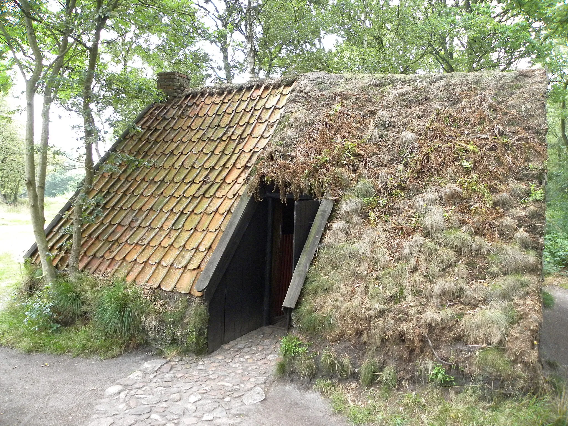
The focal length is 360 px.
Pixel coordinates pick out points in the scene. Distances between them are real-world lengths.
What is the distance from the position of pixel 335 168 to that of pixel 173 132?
12.9 ft

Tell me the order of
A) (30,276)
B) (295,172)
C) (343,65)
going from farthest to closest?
1. (343,65)
2. (30,276)
3. (295,172)

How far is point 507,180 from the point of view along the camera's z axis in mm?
4863

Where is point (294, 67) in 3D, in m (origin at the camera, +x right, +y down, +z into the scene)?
(0.52, -6.90, 17.14)

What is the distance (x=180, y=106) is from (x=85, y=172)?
2.75m

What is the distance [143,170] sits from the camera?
288 inches

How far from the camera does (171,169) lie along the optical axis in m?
6.90

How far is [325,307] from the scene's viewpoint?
436 cm

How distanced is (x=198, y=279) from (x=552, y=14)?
19.6 ft

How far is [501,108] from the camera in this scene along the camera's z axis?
18.6 ft

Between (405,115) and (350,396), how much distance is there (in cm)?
459

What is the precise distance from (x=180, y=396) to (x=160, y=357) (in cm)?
106

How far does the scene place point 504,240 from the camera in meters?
4.32

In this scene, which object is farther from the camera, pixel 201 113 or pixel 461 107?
pixel 201 113

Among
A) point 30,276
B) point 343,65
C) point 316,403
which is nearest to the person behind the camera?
point 316,403

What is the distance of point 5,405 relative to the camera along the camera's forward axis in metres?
4.18

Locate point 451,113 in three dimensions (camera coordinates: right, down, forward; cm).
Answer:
(277, -165, 598)

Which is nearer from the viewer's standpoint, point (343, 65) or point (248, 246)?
point (248, 246)

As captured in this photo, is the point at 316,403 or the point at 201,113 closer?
the point at 316,403

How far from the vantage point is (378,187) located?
5371 millimetres

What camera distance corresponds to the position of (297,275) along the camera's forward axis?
4809mm

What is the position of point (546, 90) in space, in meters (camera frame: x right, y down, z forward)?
(4.07, -1.90, 5.61)

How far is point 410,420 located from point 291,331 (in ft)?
5.55
